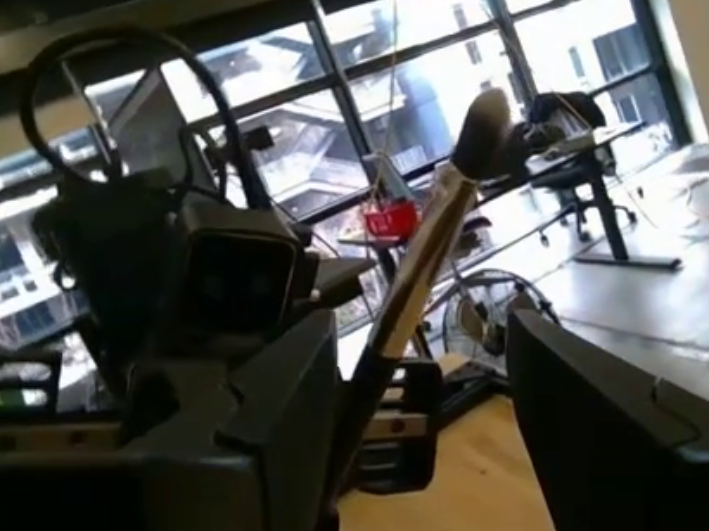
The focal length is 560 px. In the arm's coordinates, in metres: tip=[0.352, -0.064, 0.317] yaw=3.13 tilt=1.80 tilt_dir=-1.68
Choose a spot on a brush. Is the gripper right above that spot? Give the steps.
Brush: at (410, 313)
Spot straight below the gripper: (431, 331)
Gap right in the picture ≈ -0.002 m
Gap up in the picture ≈ -0.002 m
Picture right, in the arm's axes = (cos(yaw), sin(yaw)) = (cos(3.13), sin(3.13)) = (-1.000, 0.012)
Picture up, in the arm's axes = (-sin(yaw), cos(yaw)) = (-0.012, -1.000)
Move = gap right * picture right + gap up * picture up = -0.002 * (-1.000, 0.012) + (-0.002) * (-0.012, -1.000) = (0.002, 0.002) m
Goal = tip + move = (0.352, -0.064) + (0.002, 0.002) = (0.354, -0.062) m
Distance to move = sqrt(0.002^2 + 0.002^2) = 0.003 m
Lined up (within 0.02 m)? 0.003 < 0.02, so yes
